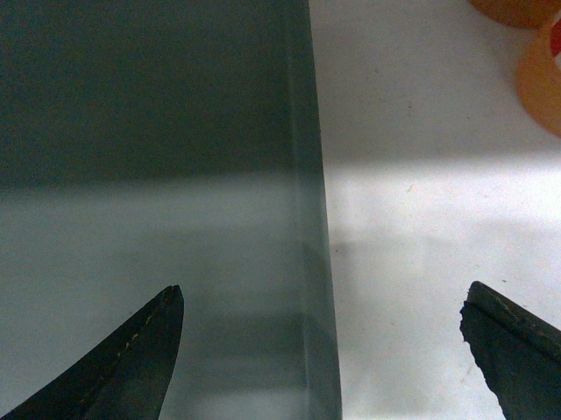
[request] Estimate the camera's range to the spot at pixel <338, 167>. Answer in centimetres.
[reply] 14.1 centimetres, roughly.
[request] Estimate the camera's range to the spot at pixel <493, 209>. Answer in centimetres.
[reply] 13.4 centimetres, roughly.
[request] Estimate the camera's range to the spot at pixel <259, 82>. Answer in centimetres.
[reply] 14.7 centimetres, roughly.
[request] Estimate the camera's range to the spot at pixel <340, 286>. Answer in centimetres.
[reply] 12.6 centimetres, roughly.
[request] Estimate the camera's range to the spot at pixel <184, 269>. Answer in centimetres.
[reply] 12.3 centimetres, roughly.
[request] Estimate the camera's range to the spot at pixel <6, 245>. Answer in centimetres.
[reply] 12.9 centimetres, roughly.
